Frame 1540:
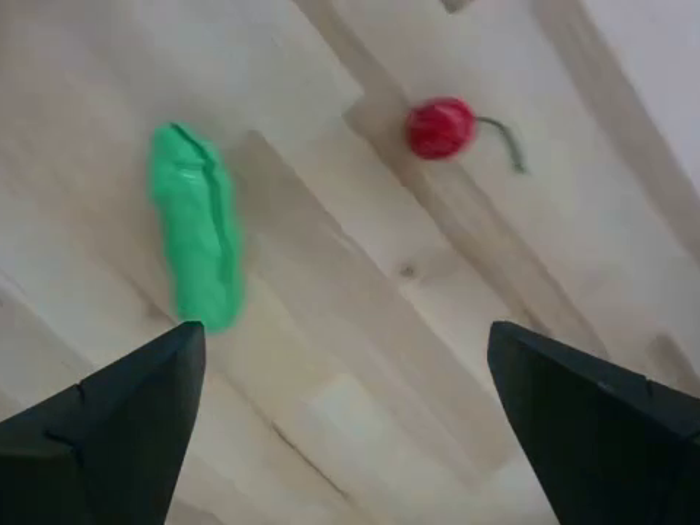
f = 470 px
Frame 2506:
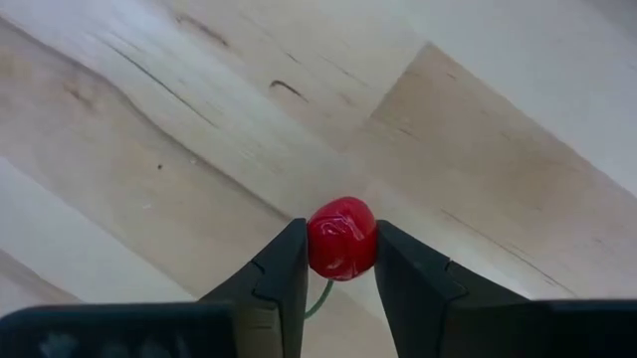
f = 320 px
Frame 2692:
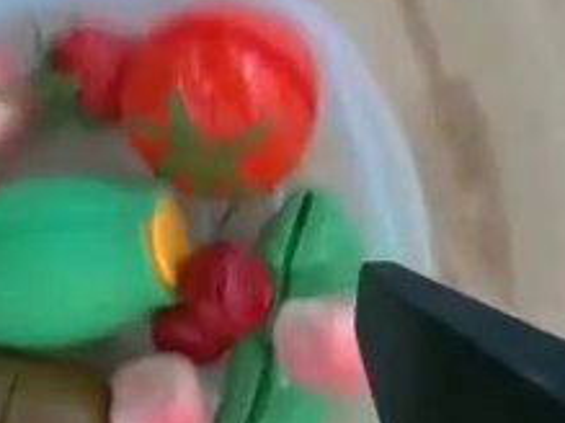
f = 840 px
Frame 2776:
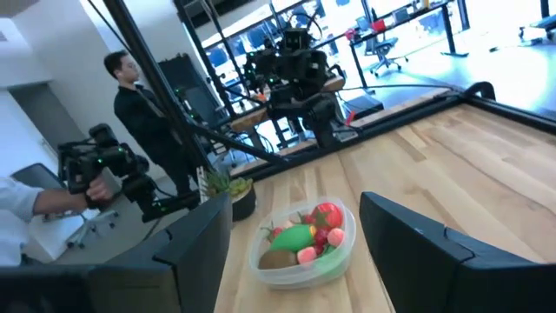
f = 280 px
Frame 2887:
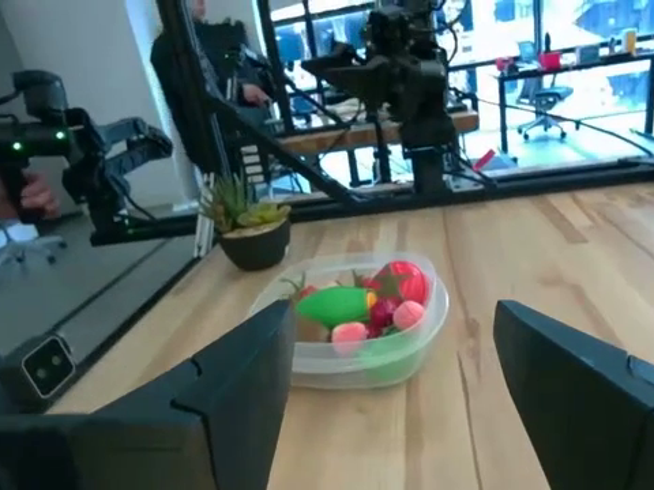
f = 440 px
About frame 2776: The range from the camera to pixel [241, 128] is 1.81 meters.
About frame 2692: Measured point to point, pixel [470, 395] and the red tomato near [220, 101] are 0.14 meters apart.
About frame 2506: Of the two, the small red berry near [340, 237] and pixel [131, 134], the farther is pixel [131, 134].
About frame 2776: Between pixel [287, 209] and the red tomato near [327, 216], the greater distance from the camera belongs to pixel [287, 209].
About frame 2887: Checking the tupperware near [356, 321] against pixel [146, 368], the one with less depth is the tupperware near [356, 321].
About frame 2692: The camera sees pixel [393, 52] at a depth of 0.26 meters.
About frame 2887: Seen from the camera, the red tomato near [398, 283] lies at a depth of 0.40 meters.
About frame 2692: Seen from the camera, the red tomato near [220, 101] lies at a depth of 0.21 meters.
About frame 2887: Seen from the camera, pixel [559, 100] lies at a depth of 3.83 meters.
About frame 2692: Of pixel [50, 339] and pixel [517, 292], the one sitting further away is pixel [517, 292].
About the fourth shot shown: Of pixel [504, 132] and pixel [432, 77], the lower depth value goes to pixel [504, 132].
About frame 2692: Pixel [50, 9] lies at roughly 0.23 meters from the camera.
